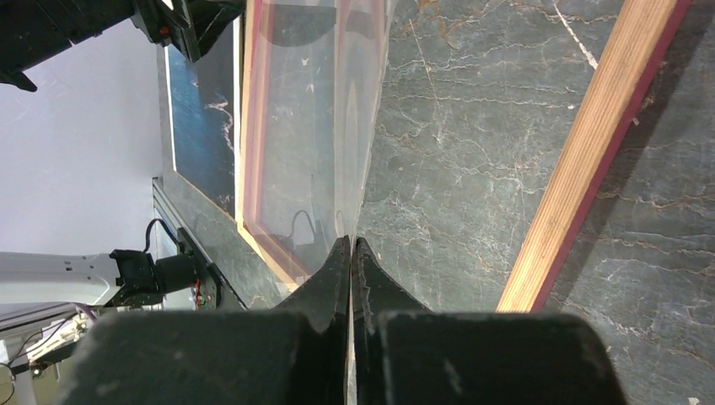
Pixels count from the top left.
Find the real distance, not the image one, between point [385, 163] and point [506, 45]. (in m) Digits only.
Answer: 0.11
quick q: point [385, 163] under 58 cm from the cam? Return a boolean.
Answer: true
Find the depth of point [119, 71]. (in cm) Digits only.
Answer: 72
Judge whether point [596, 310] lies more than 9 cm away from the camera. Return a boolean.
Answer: true
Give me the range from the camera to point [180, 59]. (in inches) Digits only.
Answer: 23
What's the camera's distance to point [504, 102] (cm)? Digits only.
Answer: 20
